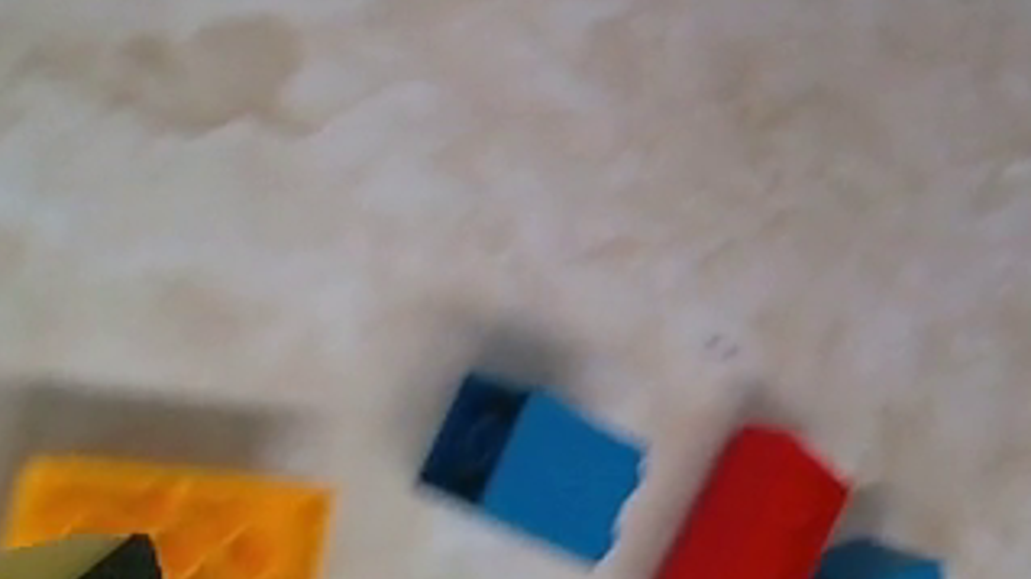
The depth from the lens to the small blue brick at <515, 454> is 0.291 m.
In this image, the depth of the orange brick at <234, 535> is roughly 0.262 m.
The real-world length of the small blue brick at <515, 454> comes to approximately 0.048 m.
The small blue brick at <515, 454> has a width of 0.029 m.
